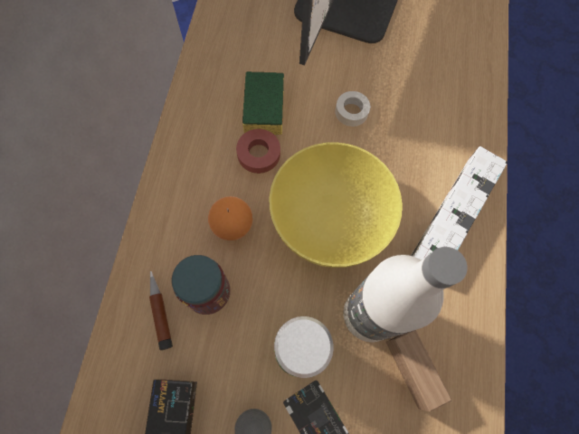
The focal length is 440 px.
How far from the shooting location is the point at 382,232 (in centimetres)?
62.6

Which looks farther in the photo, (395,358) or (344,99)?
(344,99)

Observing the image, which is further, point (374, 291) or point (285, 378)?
point (285, 378)

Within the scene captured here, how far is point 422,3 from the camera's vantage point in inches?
32.07

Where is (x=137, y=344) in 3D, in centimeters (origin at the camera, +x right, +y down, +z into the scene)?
(-20.7, 17.5, 60.0)

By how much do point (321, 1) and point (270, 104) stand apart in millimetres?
182

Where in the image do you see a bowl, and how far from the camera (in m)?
(335, 204), 0.672 m

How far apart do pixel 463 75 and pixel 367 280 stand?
1.584 ft

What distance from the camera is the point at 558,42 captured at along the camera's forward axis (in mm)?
1903

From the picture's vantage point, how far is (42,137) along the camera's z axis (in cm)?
83.1

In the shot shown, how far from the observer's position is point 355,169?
25.99 inches

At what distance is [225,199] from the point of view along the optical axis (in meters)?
0.62

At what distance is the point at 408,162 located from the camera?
0.70m

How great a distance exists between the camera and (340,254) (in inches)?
24.93

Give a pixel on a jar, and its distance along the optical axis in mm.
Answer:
(201, 284), 533 mm

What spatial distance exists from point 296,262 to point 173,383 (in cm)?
23.0

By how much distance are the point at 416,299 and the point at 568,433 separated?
54.82 inches

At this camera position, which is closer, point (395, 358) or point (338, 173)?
point (395, 358)

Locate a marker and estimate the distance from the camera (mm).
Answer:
[159, 316], 597 mm

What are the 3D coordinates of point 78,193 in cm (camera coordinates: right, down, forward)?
(-47.7, -5.4, 99.3)
